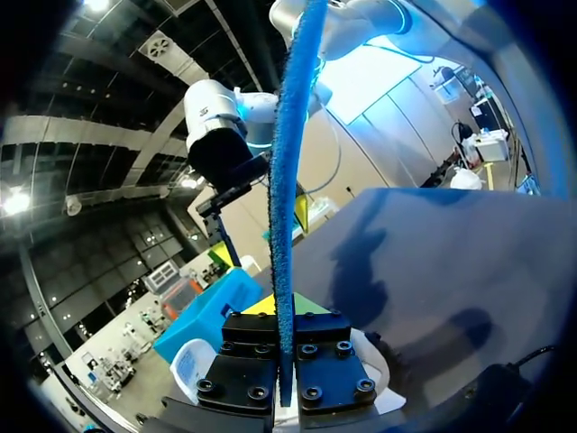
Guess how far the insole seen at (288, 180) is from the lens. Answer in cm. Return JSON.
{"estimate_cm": 5.3}
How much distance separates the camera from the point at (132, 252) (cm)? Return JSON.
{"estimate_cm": 579.5}
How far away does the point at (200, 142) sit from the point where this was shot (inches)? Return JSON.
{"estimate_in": 6.9}
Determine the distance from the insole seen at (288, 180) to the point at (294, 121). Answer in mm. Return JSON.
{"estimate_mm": 17}
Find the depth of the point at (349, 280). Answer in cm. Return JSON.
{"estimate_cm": 37.2}
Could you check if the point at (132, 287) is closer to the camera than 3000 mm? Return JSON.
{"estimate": false}
